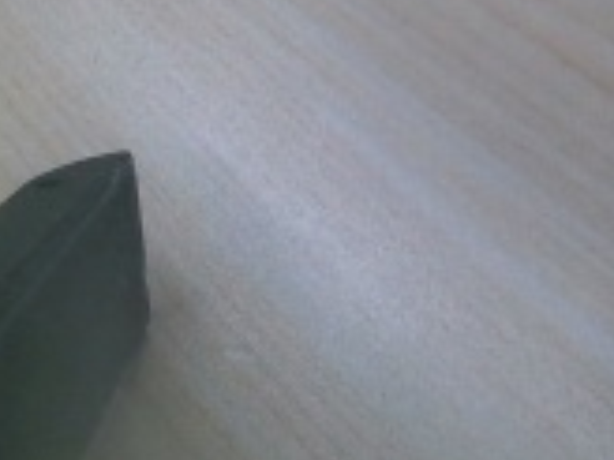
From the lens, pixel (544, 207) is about 11 centimetres away.
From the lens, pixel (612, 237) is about 10 centimetres away.
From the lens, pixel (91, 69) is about 12 centimetres away.
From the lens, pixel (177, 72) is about 12 centimetres away.
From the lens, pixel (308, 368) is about 10 centimetres away.
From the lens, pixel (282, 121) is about 12 centimetres away.
